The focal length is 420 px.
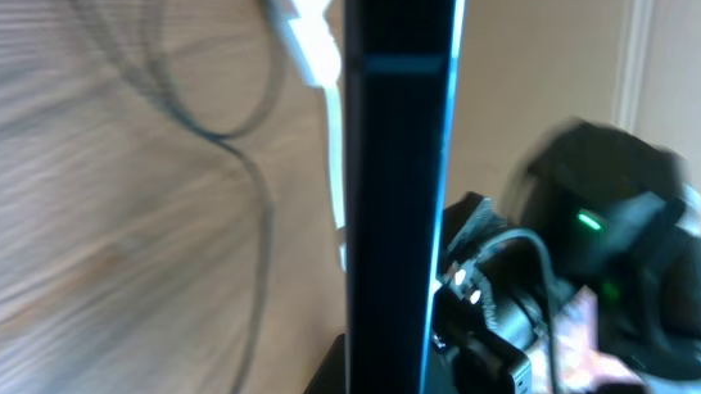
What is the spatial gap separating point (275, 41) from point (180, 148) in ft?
0.64

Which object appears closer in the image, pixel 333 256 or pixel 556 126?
pixel 333 256

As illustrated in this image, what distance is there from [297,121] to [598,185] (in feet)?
1.35

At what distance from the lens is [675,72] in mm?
740

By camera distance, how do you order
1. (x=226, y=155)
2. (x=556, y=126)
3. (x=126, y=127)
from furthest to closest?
(x=556, y=126)
(x=226, y=155)
(x=126, y=127)

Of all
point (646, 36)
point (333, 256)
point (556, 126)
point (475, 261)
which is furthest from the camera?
point (556, 126)

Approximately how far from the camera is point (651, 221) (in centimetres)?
20.3

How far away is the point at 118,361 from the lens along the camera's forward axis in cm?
32.7

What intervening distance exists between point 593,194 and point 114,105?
0.33 m

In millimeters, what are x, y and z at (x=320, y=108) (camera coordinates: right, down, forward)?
(-42, -126, 602)

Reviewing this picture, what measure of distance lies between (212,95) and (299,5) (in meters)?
0.14

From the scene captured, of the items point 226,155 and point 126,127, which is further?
point 226,155

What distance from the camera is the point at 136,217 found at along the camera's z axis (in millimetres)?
340

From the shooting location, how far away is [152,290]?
0.35m

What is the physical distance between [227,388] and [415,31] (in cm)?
47.5

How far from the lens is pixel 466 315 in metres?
0.20

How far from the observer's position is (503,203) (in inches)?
38.42

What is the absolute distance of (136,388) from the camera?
13.47 inches

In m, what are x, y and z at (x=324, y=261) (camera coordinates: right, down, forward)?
(-0.039, 0.096, 0.625)

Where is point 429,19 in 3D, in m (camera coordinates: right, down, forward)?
(0.008, -0.018, 0.044)

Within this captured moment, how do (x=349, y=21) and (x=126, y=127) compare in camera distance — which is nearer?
(x=349, y=21)

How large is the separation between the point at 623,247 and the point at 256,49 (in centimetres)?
40.1

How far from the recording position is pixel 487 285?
0.22 m
